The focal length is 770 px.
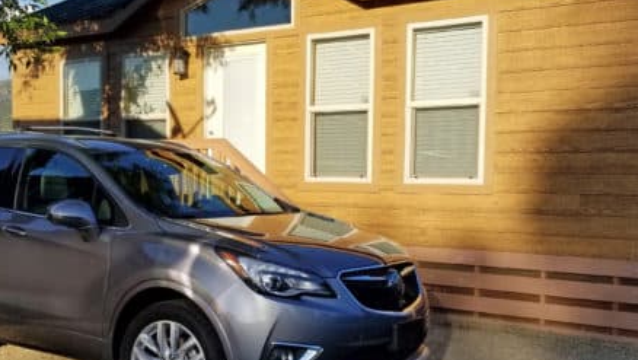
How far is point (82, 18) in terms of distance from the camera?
10.1 m

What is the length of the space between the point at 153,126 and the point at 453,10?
414 cm

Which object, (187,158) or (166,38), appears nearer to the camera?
(187,158)

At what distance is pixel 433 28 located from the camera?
794 cm

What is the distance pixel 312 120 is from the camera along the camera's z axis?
8.65 meters

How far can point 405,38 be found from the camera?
8.03 metres

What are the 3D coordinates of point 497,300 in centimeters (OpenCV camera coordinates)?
(171, 116, 748)

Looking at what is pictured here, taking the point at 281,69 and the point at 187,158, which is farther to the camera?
the point at 281,69

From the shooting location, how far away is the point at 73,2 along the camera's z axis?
441 inches

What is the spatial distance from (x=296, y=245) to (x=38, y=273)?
1757 millimetres

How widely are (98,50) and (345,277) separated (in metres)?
7.02

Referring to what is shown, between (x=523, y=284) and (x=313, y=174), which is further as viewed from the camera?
(x=313, y=174)

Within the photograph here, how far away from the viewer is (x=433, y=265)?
25.7ft

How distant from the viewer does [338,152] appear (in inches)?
336

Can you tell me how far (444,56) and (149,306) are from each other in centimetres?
460

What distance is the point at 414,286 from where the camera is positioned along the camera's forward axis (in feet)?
16.0

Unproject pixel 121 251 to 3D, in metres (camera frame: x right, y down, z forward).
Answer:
(-1.17, 0.42, 4.54)

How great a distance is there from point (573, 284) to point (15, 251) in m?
4.80

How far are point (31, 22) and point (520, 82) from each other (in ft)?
17.3

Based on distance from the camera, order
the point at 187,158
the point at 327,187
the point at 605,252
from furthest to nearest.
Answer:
the point at 327,187 > the point at 605,252 > the point at 187,158

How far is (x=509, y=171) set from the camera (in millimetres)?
7450

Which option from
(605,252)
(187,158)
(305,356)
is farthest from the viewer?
(605,252)

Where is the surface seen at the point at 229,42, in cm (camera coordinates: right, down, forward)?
(-107, -162, 917)
